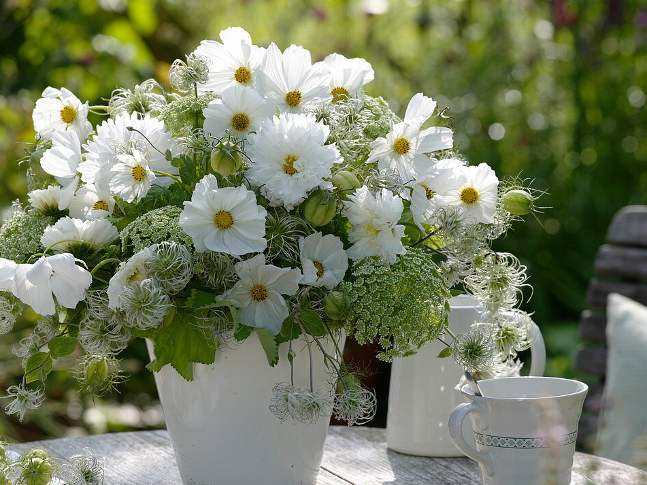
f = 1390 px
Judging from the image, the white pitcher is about 146 mm long.
